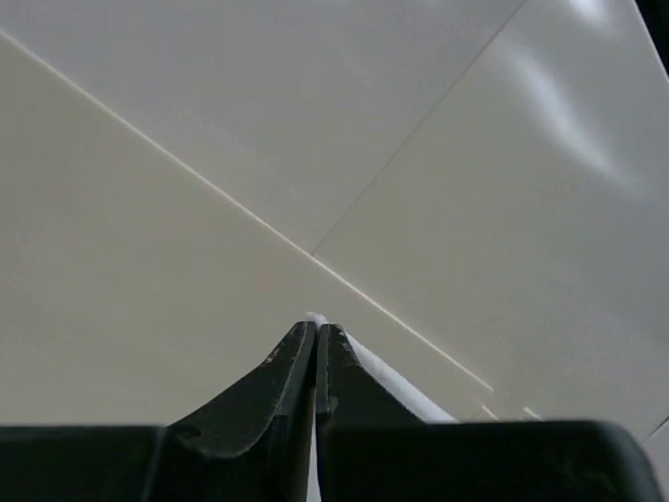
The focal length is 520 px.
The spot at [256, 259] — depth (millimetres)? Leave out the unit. 741
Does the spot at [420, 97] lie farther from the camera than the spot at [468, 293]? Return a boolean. false
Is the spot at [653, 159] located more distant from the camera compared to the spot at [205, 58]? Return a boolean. true
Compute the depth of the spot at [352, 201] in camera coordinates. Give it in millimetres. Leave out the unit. 764
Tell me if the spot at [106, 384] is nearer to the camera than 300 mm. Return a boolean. false
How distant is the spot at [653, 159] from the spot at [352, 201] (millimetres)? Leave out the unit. 541
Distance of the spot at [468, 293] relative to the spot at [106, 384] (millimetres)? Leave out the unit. 579
